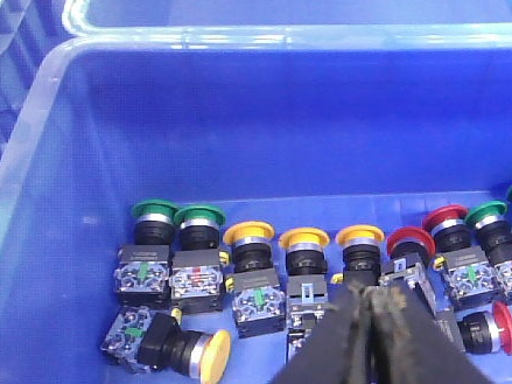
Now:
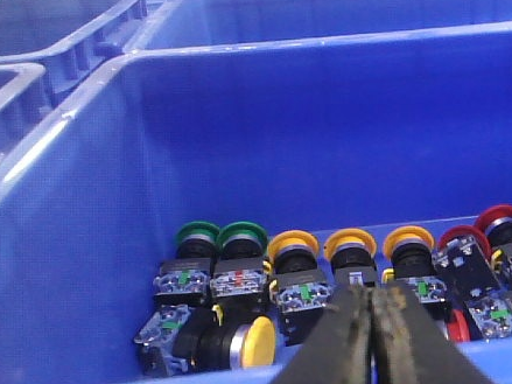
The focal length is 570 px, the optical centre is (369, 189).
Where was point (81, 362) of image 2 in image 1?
out of view
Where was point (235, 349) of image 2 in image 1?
[194, 363]
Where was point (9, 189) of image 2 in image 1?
out of view
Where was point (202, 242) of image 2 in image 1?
[160, 224]
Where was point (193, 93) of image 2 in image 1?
[144, 85]
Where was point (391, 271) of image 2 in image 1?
[340, 277]
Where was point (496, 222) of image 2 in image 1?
[444, 224]
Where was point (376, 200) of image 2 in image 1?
[333, 178]
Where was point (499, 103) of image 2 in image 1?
[467, 109]
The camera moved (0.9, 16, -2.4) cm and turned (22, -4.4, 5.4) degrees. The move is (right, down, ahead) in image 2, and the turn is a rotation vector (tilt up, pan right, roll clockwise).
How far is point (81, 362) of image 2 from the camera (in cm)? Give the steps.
In image 1: out of view, so can't triangulate
Depth ≈ 27.6 cm
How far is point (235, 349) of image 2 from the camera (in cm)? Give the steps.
In image 1: (194, 363)
Lens distortion: small
Without the rotation = (194, 363) rotated by (-22, 4.4, -5.4) degrees = (239, 661)
Disparity in y = 661 − 349 = 312 px
Pixels from centre = 661 − 189 = 472 px
Depth = (focal length × move down − pixels from centre × move ahead) ÷ disparity = (570 × 16 − 472 × (-2.4)) ÷ 312 = (9120 − (-1132.8)) ÷ 312 = 10252.8 ÷ 312 = 32.9 cm
